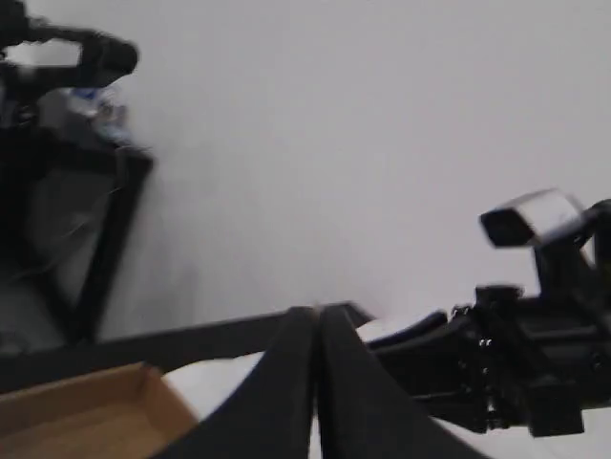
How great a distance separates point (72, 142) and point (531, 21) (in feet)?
3.51

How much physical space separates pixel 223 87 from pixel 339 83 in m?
0.33

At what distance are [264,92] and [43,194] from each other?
3.238 feet

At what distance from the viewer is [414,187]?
2.512 ft

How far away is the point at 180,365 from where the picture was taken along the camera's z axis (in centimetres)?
53.9

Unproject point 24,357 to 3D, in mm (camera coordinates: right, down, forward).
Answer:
(-277, 145, 467)

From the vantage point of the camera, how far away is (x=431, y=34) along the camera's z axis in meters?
0.72

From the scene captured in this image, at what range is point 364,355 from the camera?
0.09 metres

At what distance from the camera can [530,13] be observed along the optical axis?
0.61 m

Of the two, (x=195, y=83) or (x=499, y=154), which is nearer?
(x=499, y=154)

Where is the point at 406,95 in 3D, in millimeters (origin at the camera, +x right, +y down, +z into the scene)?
(161, -183, 763)

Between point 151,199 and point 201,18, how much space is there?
48.6cm

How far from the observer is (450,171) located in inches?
28.37

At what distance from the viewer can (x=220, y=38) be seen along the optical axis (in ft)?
3.51

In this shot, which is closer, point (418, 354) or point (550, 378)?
point (550, 378)

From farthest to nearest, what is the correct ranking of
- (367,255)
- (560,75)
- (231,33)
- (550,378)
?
1. (231,33)
2. (367,255)
3. (560,75)
4. (550,378)

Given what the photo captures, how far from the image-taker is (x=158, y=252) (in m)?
1.26

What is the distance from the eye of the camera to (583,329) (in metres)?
0.24

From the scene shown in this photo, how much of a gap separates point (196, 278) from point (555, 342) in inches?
39.87

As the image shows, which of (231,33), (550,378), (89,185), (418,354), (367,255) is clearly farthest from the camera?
(89,185)

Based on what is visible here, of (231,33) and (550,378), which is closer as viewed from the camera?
(550,378)

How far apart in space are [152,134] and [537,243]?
1.17 metres

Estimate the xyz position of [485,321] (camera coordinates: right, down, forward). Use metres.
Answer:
(0.094, 0.059, 0.250)
